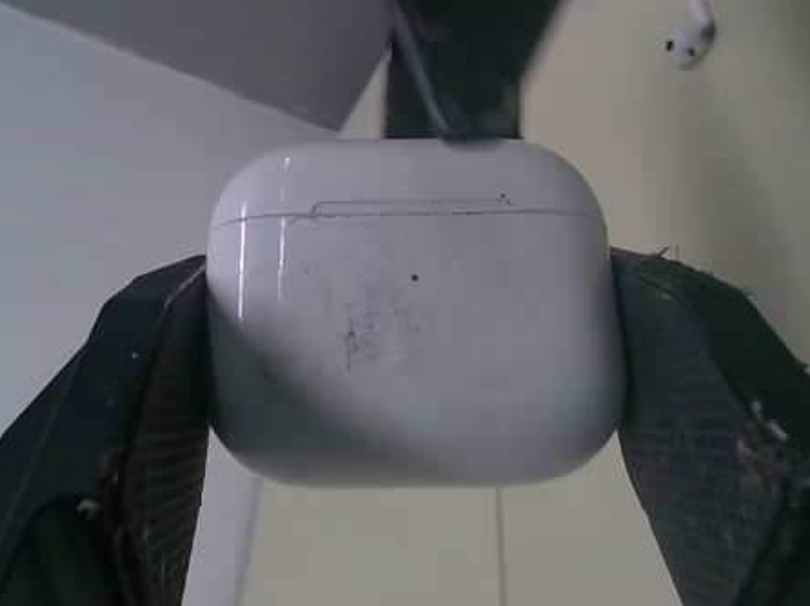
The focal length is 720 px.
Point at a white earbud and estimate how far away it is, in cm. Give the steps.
Location: (691, 39)
Edges: (678, 64), (708, 6)
Span in pixels = √((708 − 678)² + (64 − 6)²) = 65 px
Real span ≈ 2.5 cm
Distance from the camera = focal length × real span ÷ span in pixels = 720 × 2.5 ÷ 65 = 27.7 cm
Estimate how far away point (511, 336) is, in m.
0.083
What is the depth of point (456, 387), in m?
0.081
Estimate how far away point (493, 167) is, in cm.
9.0
